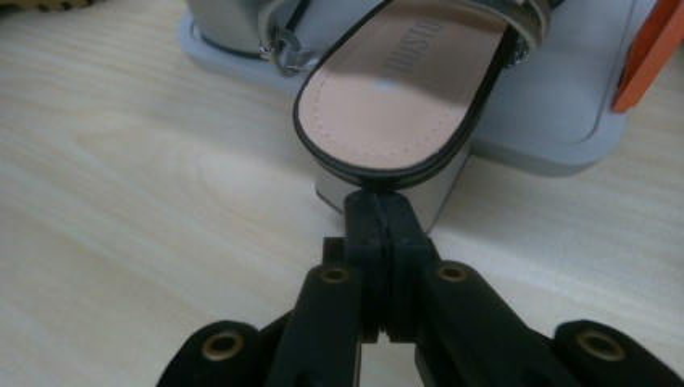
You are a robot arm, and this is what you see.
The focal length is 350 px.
Input: What's the extra depth of pixel [489, 134] beyond pixel [308, 281]? Tell me briefly.
Output: Depth-wise, pixel [489, 134] exceeds pixel [308, 281] by 3.4 inches.
Input: What's the distance from my viewpoint to pixel [600, 176]? Tell me briefly.
Output: The camera is separated from pixel [600, 176] by 5.9 inches.
Input: Please give distance of pixel [121, 213] from pixel [586, 166]. Tell me briefly.
Output: Straight-line distance, pixel [121, 213] to pixel [586, 166]: 9.1 inches.
Input: How much extra distance from the camera does pixel [121, 213] have compared with pixel [608, 33]? Tell me briefly.
Output: Seen from the camera, pixel [121, 213] lies further off than pixel [608, 33] by about 1.4 inches.
Input: Q: distance between pixel [436, 239] and pixel [600, 176]? Tell me briefly.
Output: The 3D distance between pixel [436, 239] and pixel [600, 176] comes to 3.0 inches.
